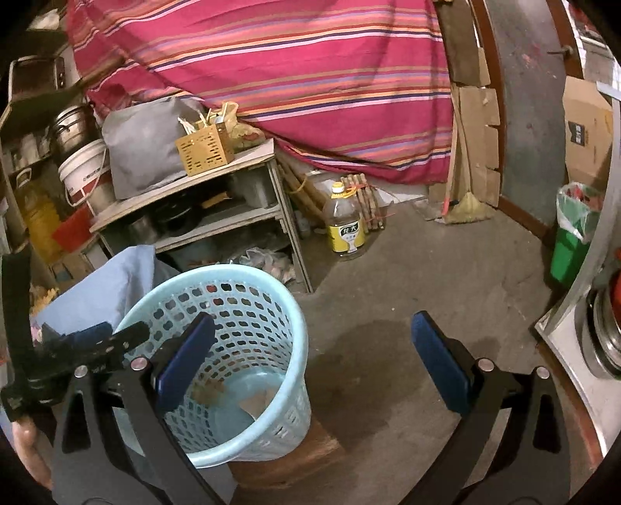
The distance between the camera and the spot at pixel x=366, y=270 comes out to 98.4 cm.
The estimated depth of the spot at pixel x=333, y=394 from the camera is 59.8 cm.
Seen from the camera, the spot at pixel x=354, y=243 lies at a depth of 101.2 cm.
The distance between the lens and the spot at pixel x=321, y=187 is 116.8 cm.
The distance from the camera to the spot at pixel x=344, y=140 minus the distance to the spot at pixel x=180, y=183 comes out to 33.7 cm.
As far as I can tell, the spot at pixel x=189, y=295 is 30.5 cm from the camera.
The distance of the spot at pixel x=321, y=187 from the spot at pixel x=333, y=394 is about 91.8 cm.
